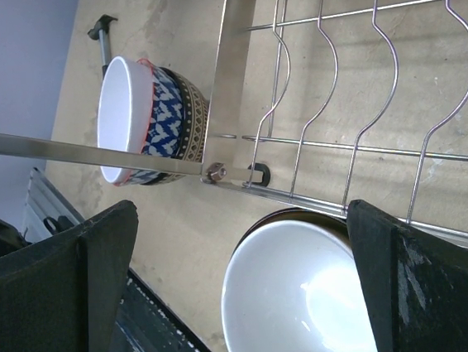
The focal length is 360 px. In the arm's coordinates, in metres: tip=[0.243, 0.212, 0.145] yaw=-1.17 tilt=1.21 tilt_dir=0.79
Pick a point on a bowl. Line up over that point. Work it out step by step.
Bowl: at (293, 304)
Where the gripper would land: (325, 210)
Error right in the picture: about -0.055 m
Error up in the picture: about -0.063 m
Picture right, in the arm's axes = (cos(yaw), sin(yaw)) = (cos(-1.17), sin(-1.17)) = (0.390, -0.921)
Picture up, in the arm's axes = (-sin(yaw), cos(yaw)) = (0.921, 0.390)
Move = error right * picture right + error up * picture up = -0.055 * (0.390, -0.921) + (-0.063) * (0.921, 0.390) = (-0.079, 0.026) m
Goal = tip + move = (0.243, 0.212) + (-0.079, 0.026) = (0.164, 0.238) m
Distance to move = sqrt((-0.079)^2 + 0.026^2) = 0.083 m
Lined up already (within 0.02 m)? 0.083 >= 0.02, so no
